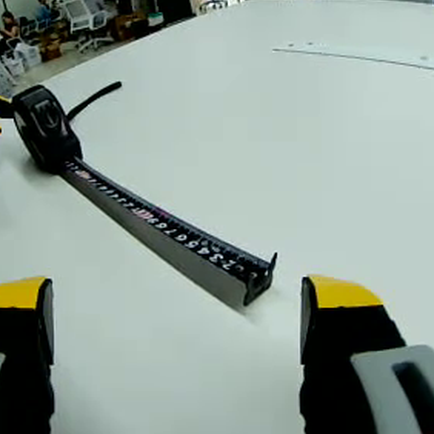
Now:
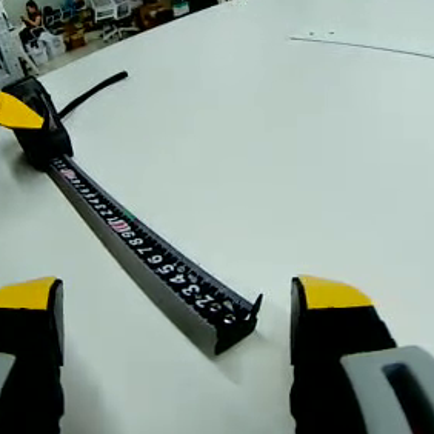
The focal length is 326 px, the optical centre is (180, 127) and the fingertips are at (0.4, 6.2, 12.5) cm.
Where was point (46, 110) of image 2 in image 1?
[59, 116]
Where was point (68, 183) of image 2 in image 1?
[85, 183]
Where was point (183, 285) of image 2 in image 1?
[209, 255]
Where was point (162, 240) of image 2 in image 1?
[184, 223]
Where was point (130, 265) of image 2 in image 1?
[157, 246]
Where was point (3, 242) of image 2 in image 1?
[27, 238]
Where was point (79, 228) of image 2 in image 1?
[101, 221]
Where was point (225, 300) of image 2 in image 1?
[245, 262]
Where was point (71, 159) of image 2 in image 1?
[82, 161]
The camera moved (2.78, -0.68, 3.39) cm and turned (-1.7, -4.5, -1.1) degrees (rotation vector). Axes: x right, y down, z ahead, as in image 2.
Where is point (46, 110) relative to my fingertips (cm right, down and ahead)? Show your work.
Match in image 1: (59, 116)
Lens distortion: small
With the camera's turn undone = (59, 116) rotated by (1.7, 4.5, 1.1) degrees = (88, 105)
Disparity in x = 88 - 46 = 42 px
Pixels from centre = 88 - 180 = -92 px
Depth = (focal length · move right - pixels from centre · move ahead) / disparity = (326 · 2.78 - (-92) · 3.39) / 42 = (906.28 - (-311.88)) / 42 = 1218.16 / 42 = 29.0 cm
Right of the camera ≈ -12.7 cm
Down from the camera ≈ -1.7 cm
From the fingertips = (right, down, depth) - fingertips = (-12.7, -1.7, 29.0) - (0.4, 6.2, 12.5) = (-13.1, -7.9, 16.5) cm
Between the fingers? no
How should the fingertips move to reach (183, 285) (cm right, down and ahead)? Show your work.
Match in image 1: (209, 255)
Lens distortion: significant, but it mostly cancels in the depth
With the camera's turn undone = (209, 255) rotated by (1.7, 4.5, 1.1) degrees = (232, 246)
Disparity in x = 232 - 183 = 49 px
Pixels from centre = 232 - 180 = 52 px
Depth = (focal length · move right - pixels from centre · move ahead) / disparity = (326 · 2.78 - 52 · 3.39) / 49 = (906.28 - 176.28) / 49 = 730 / 49 = 14.9 cm
Right of the camera ≈ 0.2 cm
Down from the camera ≈ 7.9 cm
From the fingertips = (right, down, depth) - fingertips = (0.2, 7.9, 14.9) - (0.4, 6.2, 12.5) = (-0.2, 1.7, 2.4) cm
Between the fingers? no
